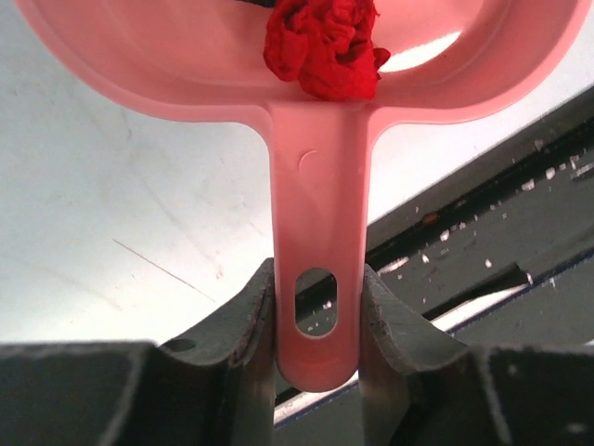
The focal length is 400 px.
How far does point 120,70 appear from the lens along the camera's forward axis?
0.104 metres

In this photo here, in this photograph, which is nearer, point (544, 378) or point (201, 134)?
point (544, 378)

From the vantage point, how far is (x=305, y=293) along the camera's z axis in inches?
9.58

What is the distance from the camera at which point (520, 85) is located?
9.8 centimetres

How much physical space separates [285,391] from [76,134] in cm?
19.5

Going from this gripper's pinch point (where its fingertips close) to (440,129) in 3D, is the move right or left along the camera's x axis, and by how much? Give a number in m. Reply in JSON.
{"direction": "right", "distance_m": 0.066}

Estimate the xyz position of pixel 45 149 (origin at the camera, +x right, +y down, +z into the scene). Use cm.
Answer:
(-13.0, -3.8, 21.6)

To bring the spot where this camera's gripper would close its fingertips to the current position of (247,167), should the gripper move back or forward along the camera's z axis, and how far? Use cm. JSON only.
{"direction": "forward", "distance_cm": 6.8}

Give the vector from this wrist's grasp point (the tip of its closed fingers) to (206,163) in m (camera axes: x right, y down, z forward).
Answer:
(-0.058, -0.050, 0.067)

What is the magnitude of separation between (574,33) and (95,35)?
121mm

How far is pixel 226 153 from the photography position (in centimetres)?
21.4

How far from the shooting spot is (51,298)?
24.5cm

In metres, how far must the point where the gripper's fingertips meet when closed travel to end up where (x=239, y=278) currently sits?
0.100

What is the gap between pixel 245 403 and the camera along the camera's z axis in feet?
0.277

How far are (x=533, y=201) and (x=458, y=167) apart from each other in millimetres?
48

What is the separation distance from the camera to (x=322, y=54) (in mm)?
96

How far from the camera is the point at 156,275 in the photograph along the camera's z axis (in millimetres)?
239

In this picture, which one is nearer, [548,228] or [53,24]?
[53,24]

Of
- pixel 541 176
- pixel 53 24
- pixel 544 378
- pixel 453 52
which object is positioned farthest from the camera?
pixel 541 176

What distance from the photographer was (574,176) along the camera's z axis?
0.688ft

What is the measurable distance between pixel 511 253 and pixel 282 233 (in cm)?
17.4

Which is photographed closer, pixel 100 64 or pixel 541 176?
pixel 100 64

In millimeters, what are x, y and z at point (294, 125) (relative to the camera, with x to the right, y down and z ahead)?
(0, -24, 101)

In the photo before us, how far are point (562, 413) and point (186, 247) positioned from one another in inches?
8.63

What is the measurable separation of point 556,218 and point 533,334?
0.076 m

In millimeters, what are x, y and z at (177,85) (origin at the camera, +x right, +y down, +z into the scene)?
(-32, -38, 112)

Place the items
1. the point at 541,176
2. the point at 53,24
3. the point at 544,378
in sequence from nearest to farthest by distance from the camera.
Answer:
the point at 544,378 < the point at 53,24 < the point at 541,176
